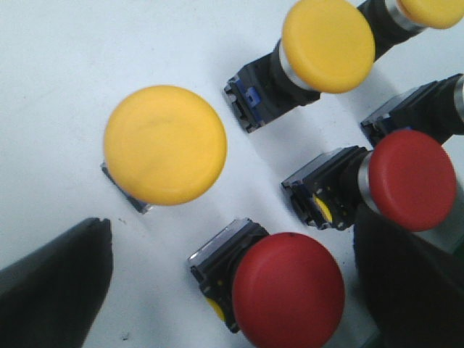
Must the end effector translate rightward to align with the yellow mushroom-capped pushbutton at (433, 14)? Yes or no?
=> yes
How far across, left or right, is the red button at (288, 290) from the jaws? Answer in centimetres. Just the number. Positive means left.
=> -1.8
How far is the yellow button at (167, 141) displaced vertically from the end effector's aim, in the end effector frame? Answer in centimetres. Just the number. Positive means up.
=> +3.8
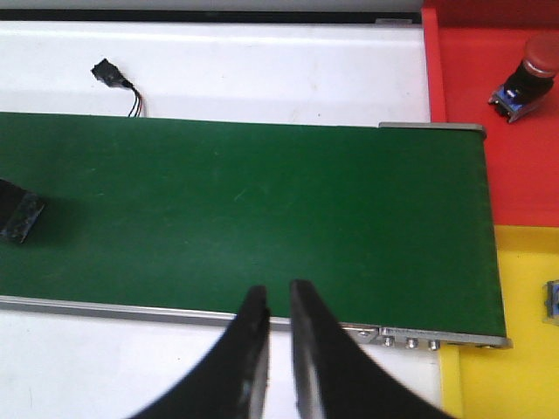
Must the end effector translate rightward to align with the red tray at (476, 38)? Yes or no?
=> yes
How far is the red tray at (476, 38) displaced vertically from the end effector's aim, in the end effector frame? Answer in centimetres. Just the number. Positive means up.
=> +7.1
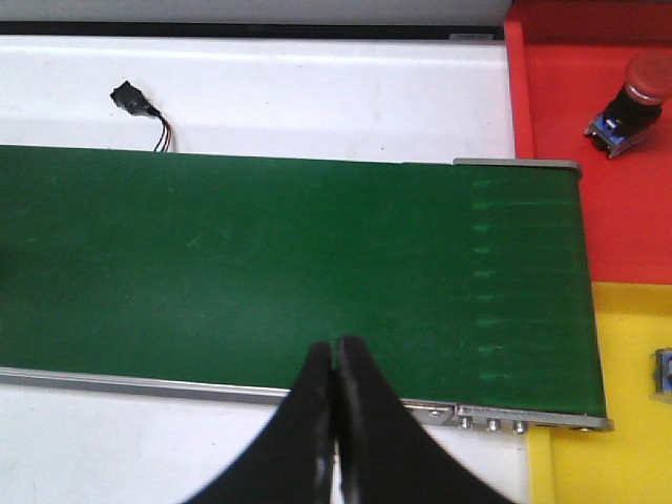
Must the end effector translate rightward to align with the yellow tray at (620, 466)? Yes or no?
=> yes
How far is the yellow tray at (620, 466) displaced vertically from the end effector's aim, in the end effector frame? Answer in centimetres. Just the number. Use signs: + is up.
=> -16.2
